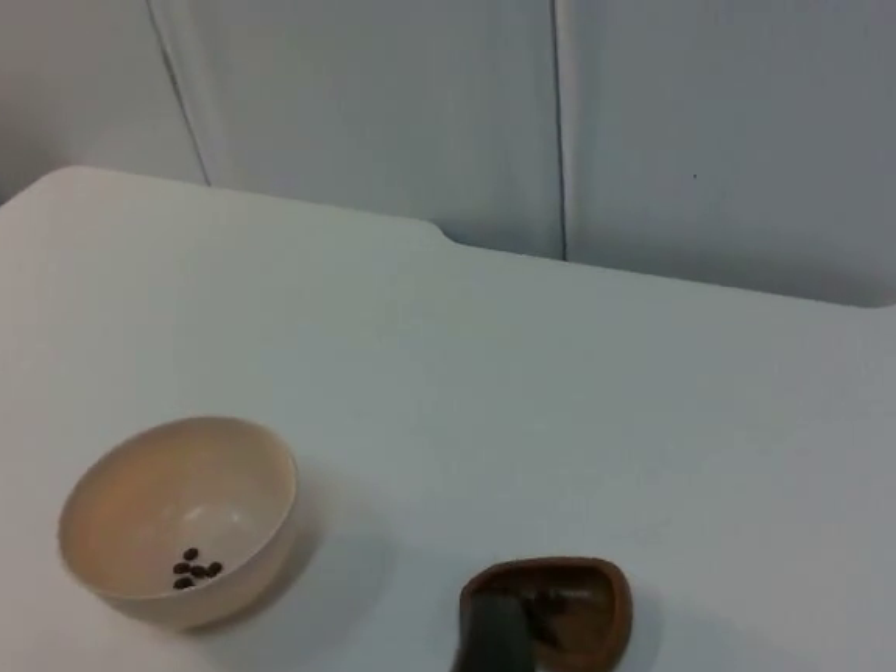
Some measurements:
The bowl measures fourteen centimetres across.
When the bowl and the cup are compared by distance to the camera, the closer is the cup.
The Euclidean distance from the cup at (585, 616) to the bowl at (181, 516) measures twenty-seven centimetres.
